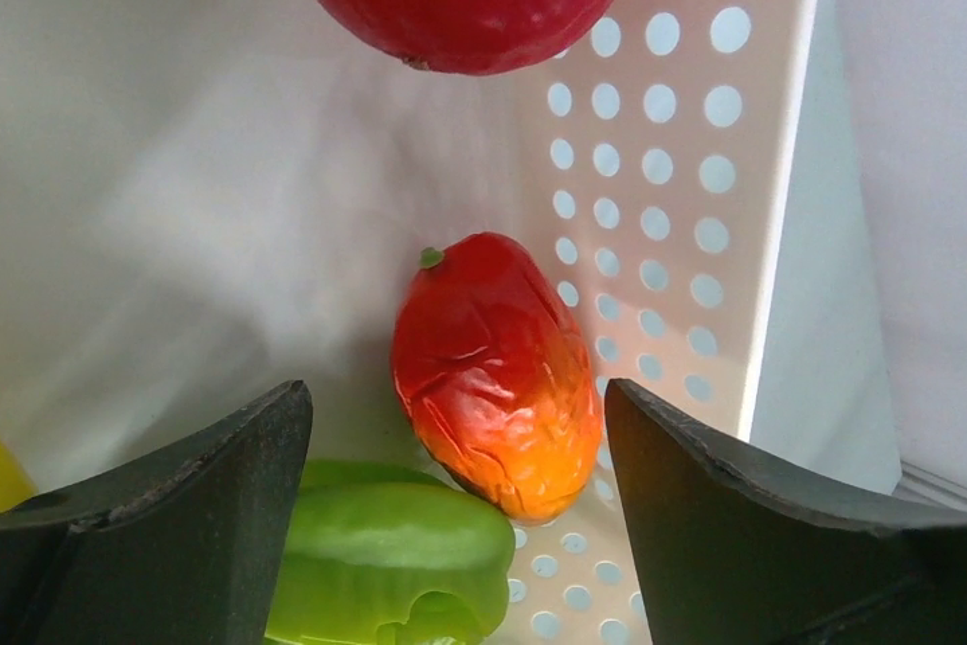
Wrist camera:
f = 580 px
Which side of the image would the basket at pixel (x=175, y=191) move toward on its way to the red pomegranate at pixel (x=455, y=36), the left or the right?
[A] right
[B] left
A
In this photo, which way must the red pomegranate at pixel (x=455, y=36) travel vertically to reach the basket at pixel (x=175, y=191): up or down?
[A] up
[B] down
B
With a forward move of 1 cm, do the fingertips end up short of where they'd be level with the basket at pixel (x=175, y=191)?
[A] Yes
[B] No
A
